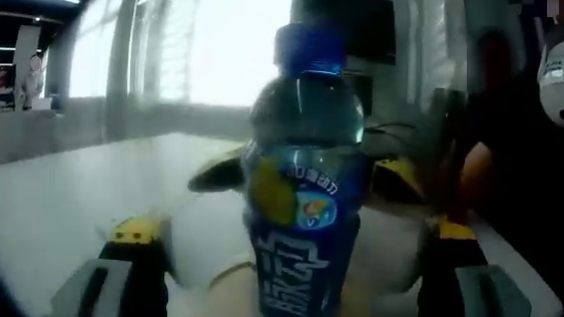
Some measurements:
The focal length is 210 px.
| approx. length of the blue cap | 0.034 m |
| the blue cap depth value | 0.092 m |
